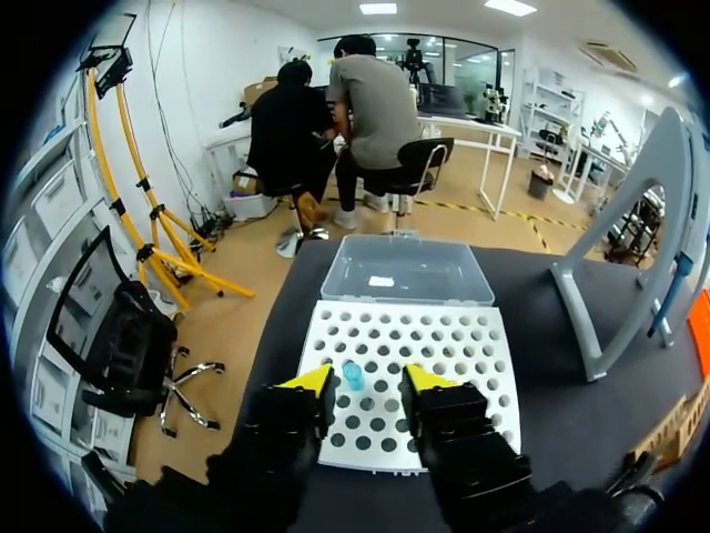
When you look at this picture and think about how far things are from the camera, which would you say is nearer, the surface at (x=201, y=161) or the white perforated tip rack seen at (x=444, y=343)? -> white perforated tip rack seen at (x=444, y=343)
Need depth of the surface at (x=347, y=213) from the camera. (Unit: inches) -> 60.8
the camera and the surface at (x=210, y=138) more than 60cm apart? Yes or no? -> Yes
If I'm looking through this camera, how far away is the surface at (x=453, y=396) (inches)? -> 3.1
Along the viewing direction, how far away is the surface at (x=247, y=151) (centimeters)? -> 200.3
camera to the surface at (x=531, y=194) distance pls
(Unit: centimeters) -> 193.9
